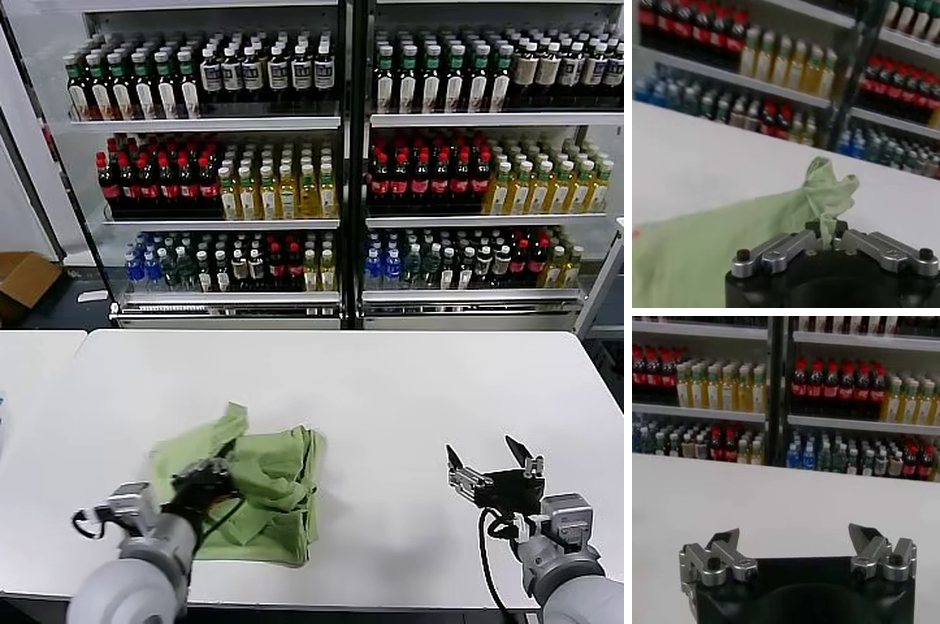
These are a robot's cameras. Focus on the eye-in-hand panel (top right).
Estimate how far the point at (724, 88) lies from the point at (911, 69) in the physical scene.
3.2 feet
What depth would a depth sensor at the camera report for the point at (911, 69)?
4.4 feet
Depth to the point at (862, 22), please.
3.5 feet
